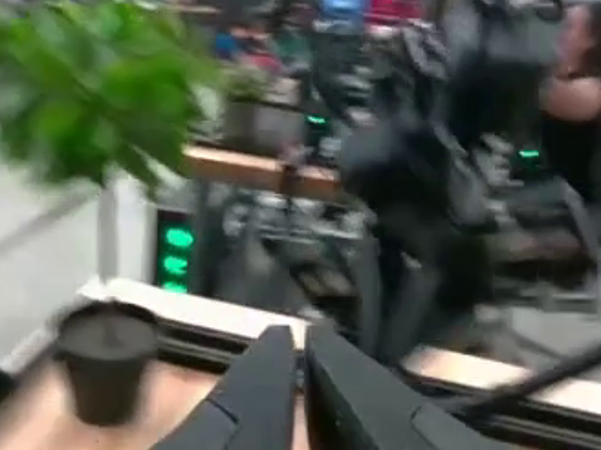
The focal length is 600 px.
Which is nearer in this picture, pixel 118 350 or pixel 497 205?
pixel 497 205

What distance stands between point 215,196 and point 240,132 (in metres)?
0.252

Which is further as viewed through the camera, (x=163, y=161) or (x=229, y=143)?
(x=229, y=143)

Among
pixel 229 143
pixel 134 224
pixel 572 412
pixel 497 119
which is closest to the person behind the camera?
pixel 497 119

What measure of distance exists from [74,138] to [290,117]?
1.882 meters

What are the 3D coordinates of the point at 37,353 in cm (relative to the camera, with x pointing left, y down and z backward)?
(32.4, 15.9, -69.8)

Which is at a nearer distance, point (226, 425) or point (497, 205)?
point (226, 425)

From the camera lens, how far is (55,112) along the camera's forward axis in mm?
432

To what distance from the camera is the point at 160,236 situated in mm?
2179

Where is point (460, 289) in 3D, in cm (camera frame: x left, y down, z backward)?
(-8.8, 3.6, -33.6)

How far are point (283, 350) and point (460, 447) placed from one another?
0.034m

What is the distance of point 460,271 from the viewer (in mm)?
332

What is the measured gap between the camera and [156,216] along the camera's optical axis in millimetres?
2172

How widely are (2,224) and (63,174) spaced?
10.579ft

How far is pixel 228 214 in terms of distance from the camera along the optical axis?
2374 mm

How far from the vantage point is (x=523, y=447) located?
0.711 metres

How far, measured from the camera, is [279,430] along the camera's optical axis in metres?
0.065

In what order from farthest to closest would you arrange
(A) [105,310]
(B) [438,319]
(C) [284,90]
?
(C) [284,90] > (A) [105,310] > (B) [438,319]

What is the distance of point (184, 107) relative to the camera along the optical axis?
469 mm

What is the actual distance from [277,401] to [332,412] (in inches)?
0.43

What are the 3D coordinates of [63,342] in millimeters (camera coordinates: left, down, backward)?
(247, 122, -591)

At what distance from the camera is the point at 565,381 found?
2.303 feet

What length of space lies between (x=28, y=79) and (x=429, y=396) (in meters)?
0.573
